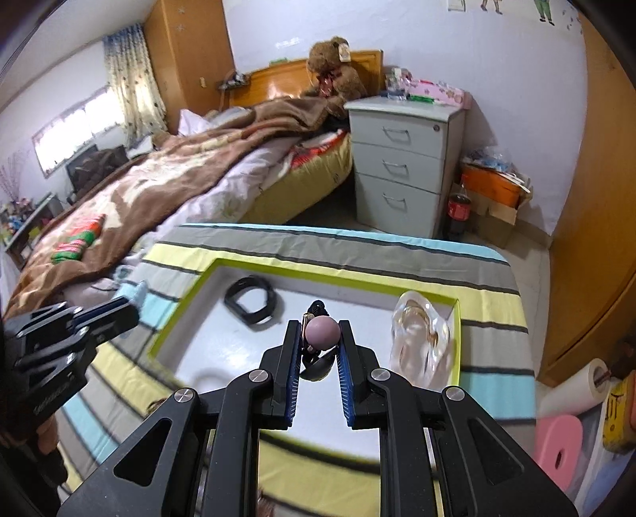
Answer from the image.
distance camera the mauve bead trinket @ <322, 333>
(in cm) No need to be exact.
approximately 10 cm

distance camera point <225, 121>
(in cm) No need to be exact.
approximately 112 cm

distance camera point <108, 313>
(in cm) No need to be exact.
approximately 12 cm

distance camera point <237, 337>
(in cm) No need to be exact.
approximately 23 cm

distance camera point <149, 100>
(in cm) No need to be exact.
approximately 160 cm

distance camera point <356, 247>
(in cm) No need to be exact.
approximately 31 cm

